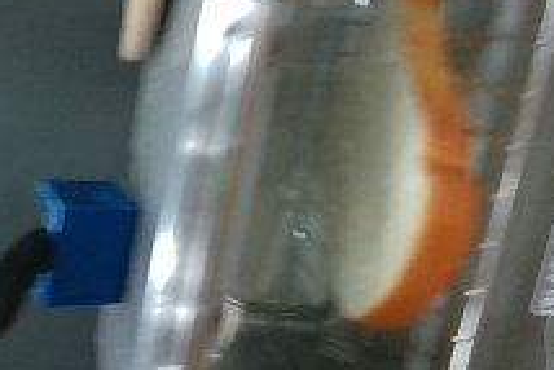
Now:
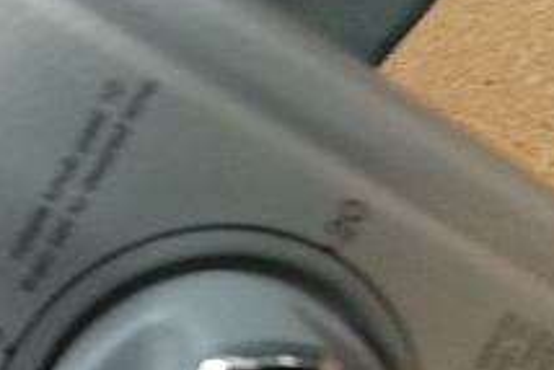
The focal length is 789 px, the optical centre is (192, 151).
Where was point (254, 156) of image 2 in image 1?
out of view
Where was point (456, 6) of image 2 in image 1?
out of view
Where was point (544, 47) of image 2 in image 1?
out of view
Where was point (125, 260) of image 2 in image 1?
out of view
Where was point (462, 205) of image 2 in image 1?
out of view
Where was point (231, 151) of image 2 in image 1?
out of view
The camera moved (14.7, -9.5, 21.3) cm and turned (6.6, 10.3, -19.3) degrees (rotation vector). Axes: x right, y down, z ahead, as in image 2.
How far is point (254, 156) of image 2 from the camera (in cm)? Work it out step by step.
Same point in image 1: out of view, so can't triangulate
Depth by eye ≈ 7.3 cm
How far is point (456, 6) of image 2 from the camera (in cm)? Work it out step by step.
Same point in image 1: out of view, so can't triangulate
Depth by eye ≈ 30.5 cm
